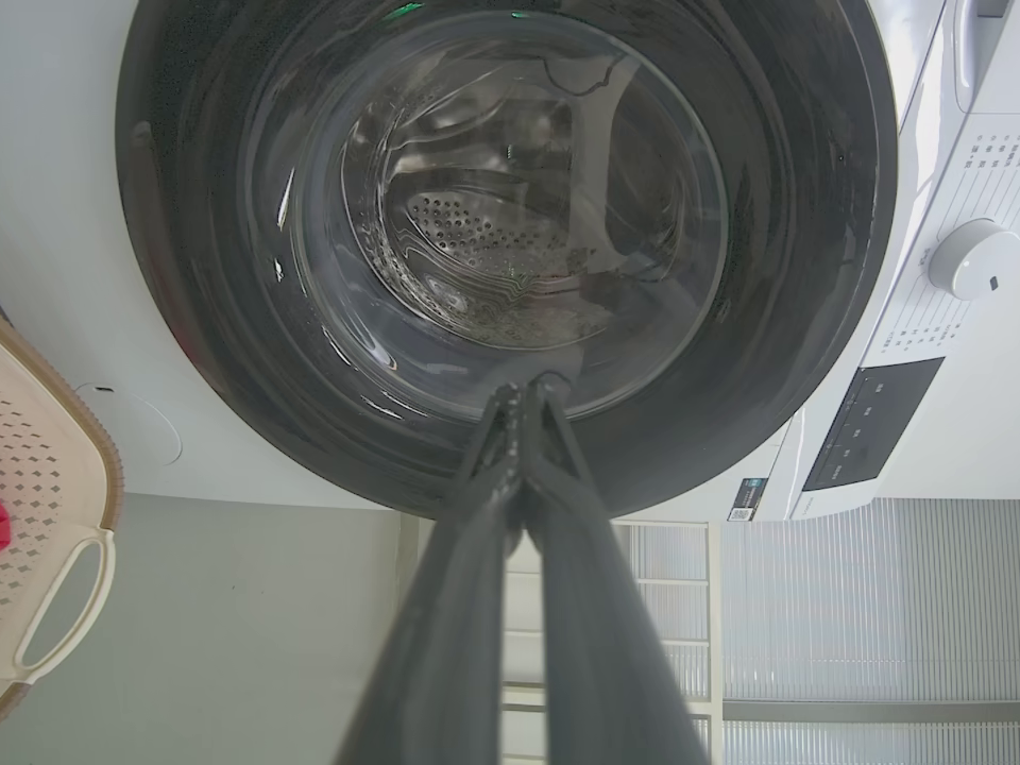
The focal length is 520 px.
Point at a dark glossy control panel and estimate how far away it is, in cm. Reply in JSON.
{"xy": [871, 420], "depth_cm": 48.2}
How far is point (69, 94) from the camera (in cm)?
34.8
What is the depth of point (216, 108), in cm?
31.8
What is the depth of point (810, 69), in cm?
28.3
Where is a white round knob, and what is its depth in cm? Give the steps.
Location: (970, 259)
Endpoints: (953, 294), (992, 220)
Size in pixels = √((992 - 953)² + (294 - 220)²) = 84 px
Actual size ≈ 5.8 cm
Distance from the camera = focal length × actual size / size in pixels = 520 × 5.8 / 84 = 35.9 cm
